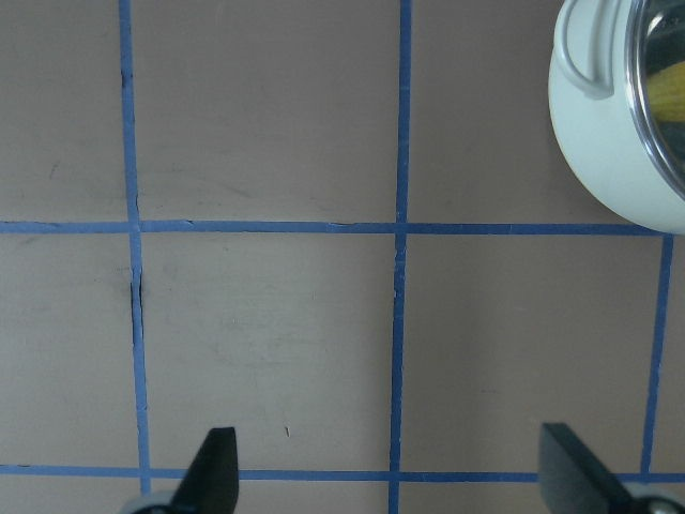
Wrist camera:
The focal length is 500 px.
**Question:** Not the pixel distance, the real one: how far is the point at x=293, y=241 from the point at x=592, y=93? I need it in centimetres.
**Answer:** 25.9 cm

**Question:** Between the point at x=560, y=437 and the point at x=164, y=137, which is further from where the shot was taken?
**Answer:** the point at x=164, y=137

**Question:** Can you tell if the point at x=293, y=241 is more than 62 cm away from the camera? Answer yes or no.
**Answer:** no

